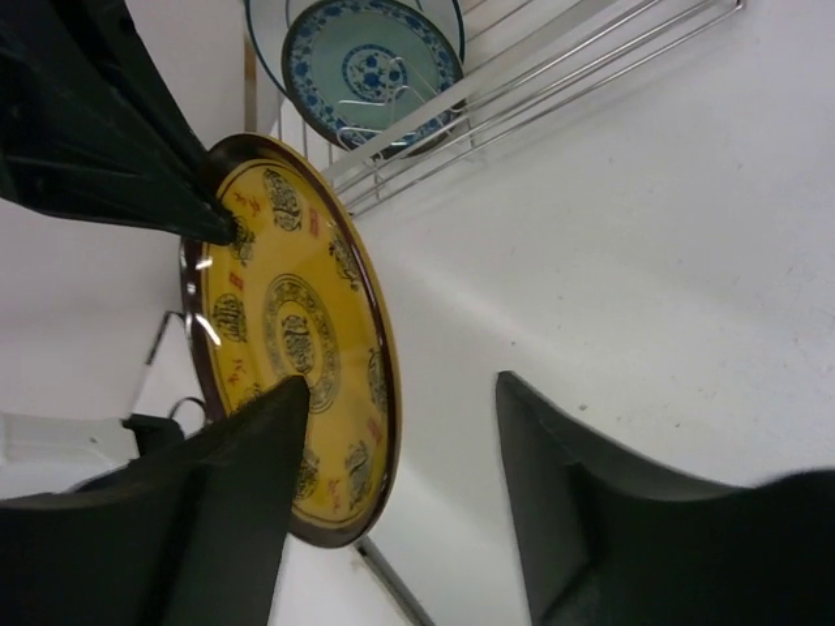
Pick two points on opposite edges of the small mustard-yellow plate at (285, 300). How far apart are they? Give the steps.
Physical size: about 14.5 cm
Edge pixels: (248, 134), (334, 545)
Apparent size = sqrt((334 - 248)^2 + (545 - 134)^2) = 420 px
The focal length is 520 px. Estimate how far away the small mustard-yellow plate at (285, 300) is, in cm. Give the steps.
Distance from the camera = focal length * physical size / apparent size = 520 * 14.5 / 420 = 18.0 cm
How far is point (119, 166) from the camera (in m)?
0.19
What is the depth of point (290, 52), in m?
0.40
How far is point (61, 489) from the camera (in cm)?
41.1
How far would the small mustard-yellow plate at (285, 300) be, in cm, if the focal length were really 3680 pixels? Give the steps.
Distance from the camera = focal length * physical size / apparent size = 3680 * 14.5 / 420 = 127.0 cm
